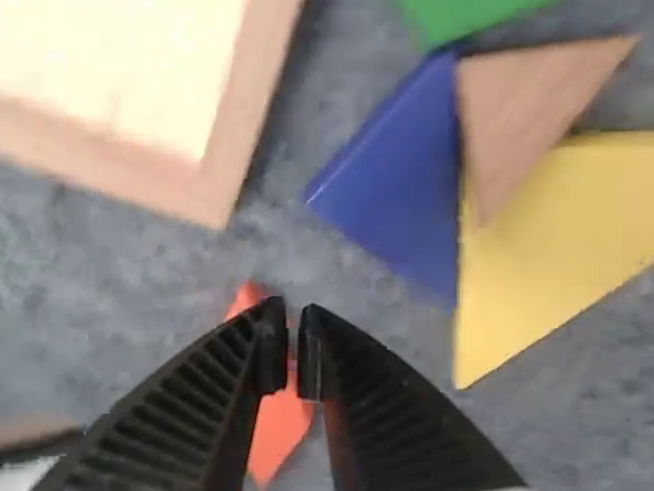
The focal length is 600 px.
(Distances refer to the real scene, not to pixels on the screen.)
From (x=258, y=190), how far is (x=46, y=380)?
9.6 cm

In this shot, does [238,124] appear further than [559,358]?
No

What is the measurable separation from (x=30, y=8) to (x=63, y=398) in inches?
4.69

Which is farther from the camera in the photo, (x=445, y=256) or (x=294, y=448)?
(x=294, y=448)

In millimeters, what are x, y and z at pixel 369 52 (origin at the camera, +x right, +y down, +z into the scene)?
(9, -40, 123)

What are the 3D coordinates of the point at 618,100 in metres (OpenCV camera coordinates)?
(0.061, -0.030, 0.126)

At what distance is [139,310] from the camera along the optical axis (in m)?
0.166

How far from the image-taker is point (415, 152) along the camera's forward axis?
130 mm

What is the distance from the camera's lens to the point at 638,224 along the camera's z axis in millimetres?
136

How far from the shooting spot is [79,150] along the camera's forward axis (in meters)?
0.133

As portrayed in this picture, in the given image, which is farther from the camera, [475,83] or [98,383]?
[98,383]

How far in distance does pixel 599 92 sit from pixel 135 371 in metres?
0.143

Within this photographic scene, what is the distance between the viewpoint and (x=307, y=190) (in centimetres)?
14.1

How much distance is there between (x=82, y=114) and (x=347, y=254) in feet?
0.228

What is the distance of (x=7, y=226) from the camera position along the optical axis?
15.3 cm

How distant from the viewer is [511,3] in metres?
0.111

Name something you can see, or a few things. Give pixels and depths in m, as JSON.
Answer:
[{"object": "brown triangle", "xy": [525, 102], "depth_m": 0.120}, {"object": "yellow triangle", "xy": [577, 235], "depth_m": 0.139}]

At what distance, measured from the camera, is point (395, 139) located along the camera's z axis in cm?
12.8
